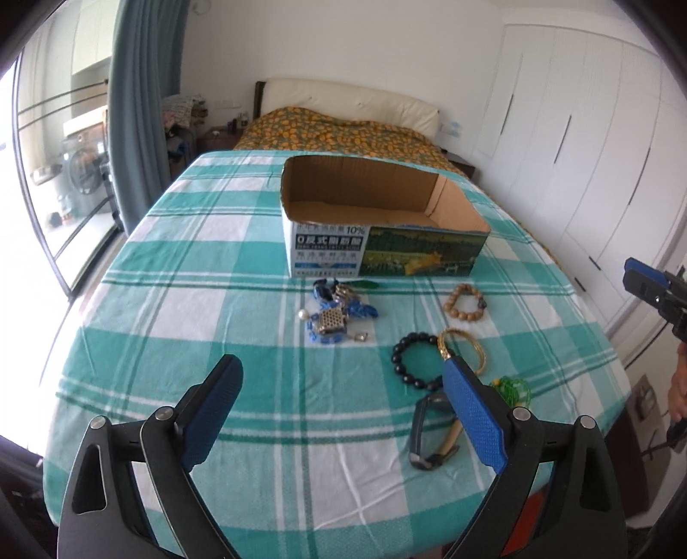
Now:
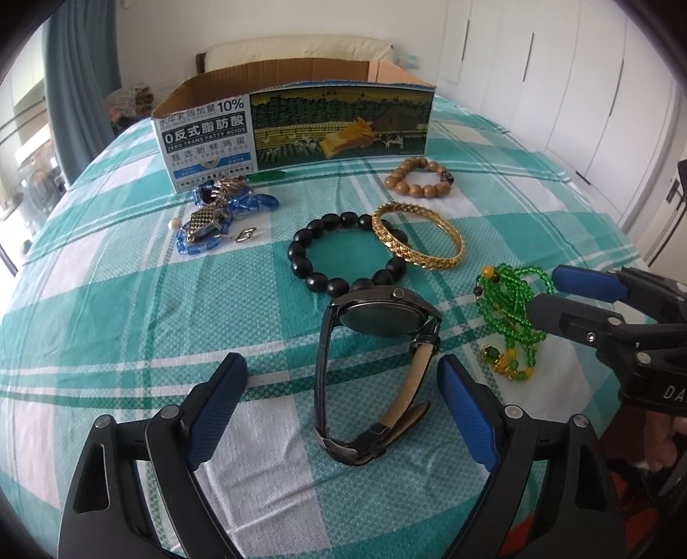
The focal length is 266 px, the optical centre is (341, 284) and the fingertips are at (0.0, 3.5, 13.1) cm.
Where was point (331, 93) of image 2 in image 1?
[423, 235]
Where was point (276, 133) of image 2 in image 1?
[379, 255]
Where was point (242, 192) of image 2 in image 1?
[356, 302]
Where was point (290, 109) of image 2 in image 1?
[393, 241]
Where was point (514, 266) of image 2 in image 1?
[511, 376]
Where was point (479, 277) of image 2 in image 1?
[490, 384]
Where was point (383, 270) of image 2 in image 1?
[443, 376]
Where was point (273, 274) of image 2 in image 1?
[381, 369]
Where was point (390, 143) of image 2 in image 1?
[449, 269]
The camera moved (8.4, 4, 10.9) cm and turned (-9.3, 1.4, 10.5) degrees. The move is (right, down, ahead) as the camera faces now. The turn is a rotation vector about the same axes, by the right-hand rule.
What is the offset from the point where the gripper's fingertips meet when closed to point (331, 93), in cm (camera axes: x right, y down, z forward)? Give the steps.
Same point in image 1: (423, 235)
Lens distortion: too large to triangulate
Estimated depth ~ 18.7 cm
Right of the camera ~ -0.9 cm
Down from the camera ~ -16.6 cm
From the fingertips = (right, down, depth) - fingertips = (-0.9, -16.6, 18.7) - (0.0, 3.5, 13.1) = (-0.9, -20.1, 5.6) cm
Is that point where the fingertips would close? no
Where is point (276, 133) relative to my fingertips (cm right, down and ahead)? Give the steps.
Same point in image 1: (379, 255)
Lens distortion: too large to triangulate
Estimated depth ~ 20.4 cm
Right of the camera ~ -5.7 cm
Down from the camera ~ -13.5 cm
From the fingertips = (right, down, depth) - fingertips = (-5.7, -13.5, 20.4) - (0.0, 3.5, 13.1) = (-5.7, -17.0, 7.3) cm
Is that point where the fingertips would close? no
